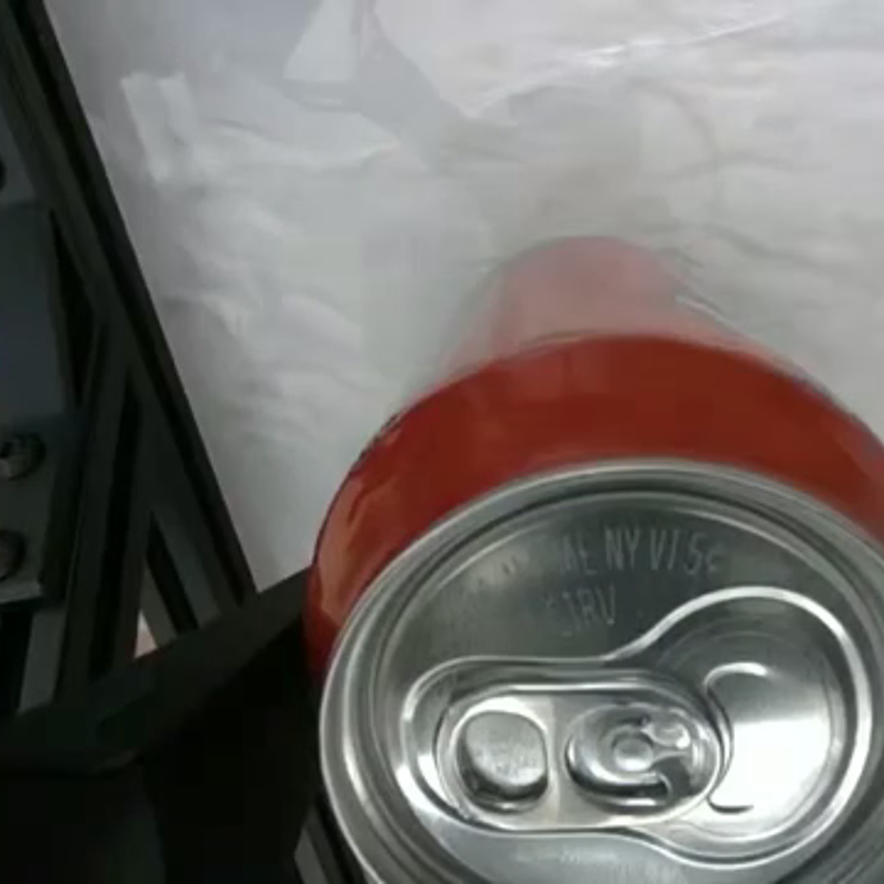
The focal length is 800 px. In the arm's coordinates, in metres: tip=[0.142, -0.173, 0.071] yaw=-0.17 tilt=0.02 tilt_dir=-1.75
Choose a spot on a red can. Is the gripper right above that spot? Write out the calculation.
Red can: pixel (629, 664)
Going straight down, the gripper lands at: (598, 588)
Offset right in the image ≈ 0.000 m
Offset up in the image ≈ 0.013 m, after correcting for the viewing angle (in raw pixels, the point is below the landing spot)
Image right, in the arm's axes = (cos(yaw), sin(yaw)) = (cos(-0.17), sin(-0.17)) = (0.986, -0.169)
Image up, in the arm's axes = (-sin(yaw), cos(yaw)) = (0.169, 0.986)
Move = offset right × image right + offset up × image up = 0.000 × (0.986, -0.169) + 0.013 × (0.169, 0.986) = (0.002, 0.013) m
New position = tip + move = (0.142, -0.173) + (0.002, 0.013) = (0.144, -0.160) m
Length of the move = √(0.002² + 0.013²) = 0.013 m
Lined up (within 0.02 m)? 0.013 < 0.02, so yes
